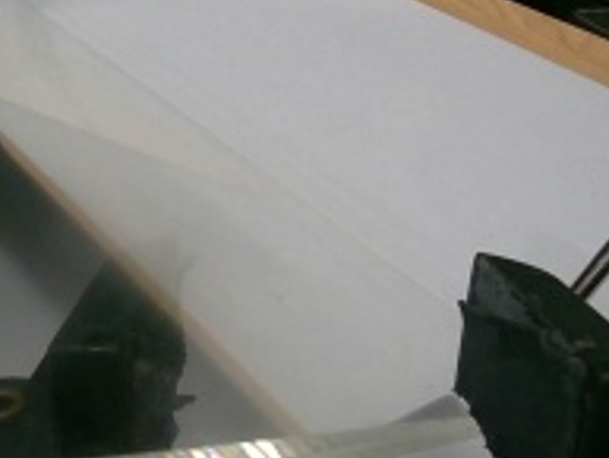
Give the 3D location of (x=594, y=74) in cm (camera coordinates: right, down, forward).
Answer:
(15.0, -8.0, 37.7)

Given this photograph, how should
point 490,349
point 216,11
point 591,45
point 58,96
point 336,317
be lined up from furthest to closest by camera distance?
1. point 591,45
2. point 216,11
3. point 58,96
4. point 336,317
5. point 490,349

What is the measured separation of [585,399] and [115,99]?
0.821 ft

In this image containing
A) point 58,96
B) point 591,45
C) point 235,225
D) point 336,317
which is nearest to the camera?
point 336,317

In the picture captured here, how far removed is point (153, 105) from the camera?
0.287 meters

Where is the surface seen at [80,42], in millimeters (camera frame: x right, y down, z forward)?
(-106, -88, 323)

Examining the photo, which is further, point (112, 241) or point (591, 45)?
point (591, 45)

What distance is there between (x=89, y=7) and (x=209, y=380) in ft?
0.790

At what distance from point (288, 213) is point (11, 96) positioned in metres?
0.136

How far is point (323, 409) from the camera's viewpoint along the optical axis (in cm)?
18.5

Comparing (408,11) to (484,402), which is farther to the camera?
(408,11)

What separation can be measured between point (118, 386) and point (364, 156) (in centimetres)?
20.7

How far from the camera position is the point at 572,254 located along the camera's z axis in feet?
0.782

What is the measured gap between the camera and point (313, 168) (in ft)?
0.864

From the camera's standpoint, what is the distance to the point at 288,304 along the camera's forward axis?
0.693 feet

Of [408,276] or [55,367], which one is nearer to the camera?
[55,367]

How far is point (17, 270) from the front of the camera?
8.35 inches

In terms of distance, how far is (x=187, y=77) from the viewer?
30.7cm

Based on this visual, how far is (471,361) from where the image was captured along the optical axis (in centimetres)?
10.8

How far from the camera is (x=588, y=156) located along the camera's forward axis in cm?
28.3

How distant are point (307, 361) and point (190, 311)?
0.039 m

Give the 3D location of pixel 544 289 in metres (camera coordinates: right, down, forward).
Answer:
(0.033, 0.008, 0.097)
